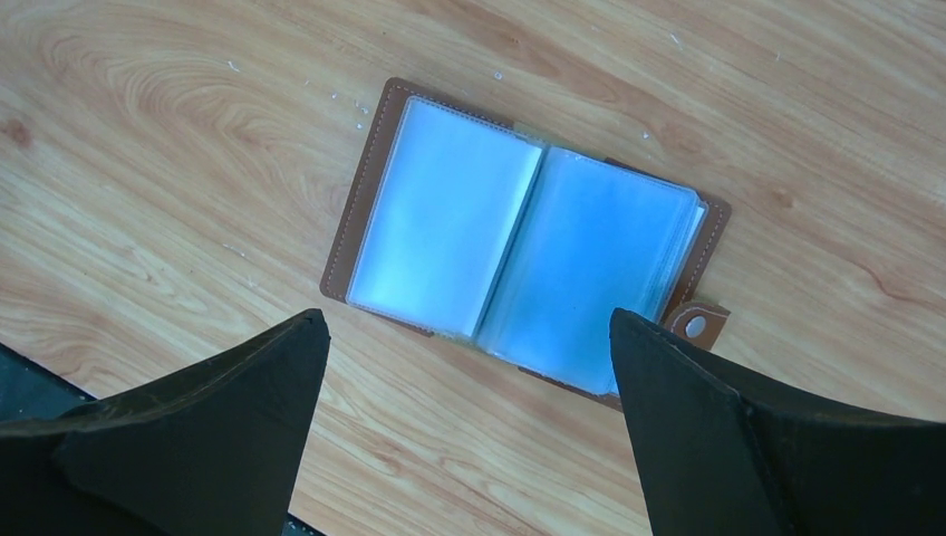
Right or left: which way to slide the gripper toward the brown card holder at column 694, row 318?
right
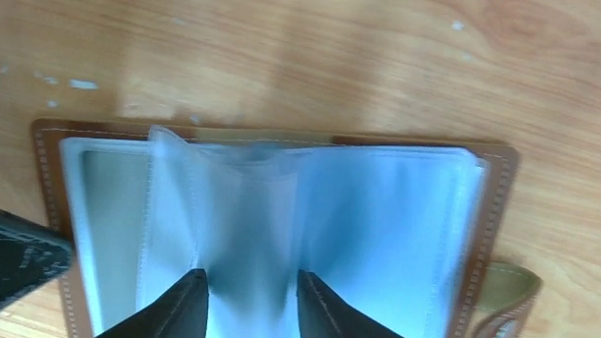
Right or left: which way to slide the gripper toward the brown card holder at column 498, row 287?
right
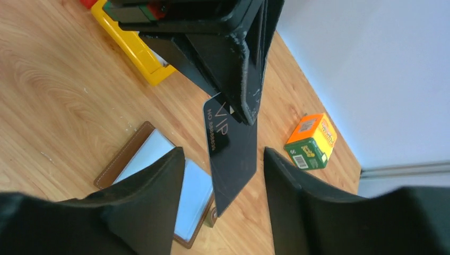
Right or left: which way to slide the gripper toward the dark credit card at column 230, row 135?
right
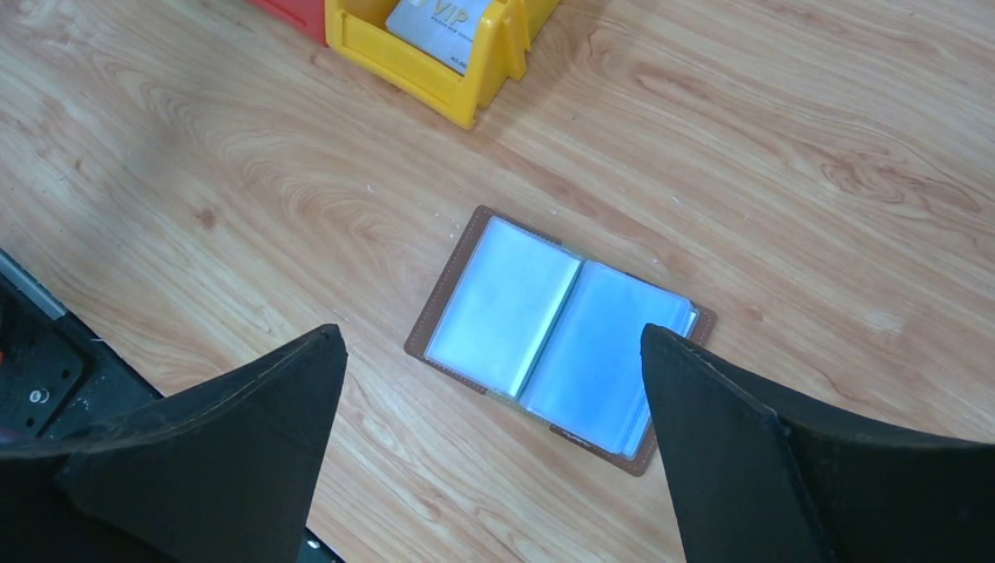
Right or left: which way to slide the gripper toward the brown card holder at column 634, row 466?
right
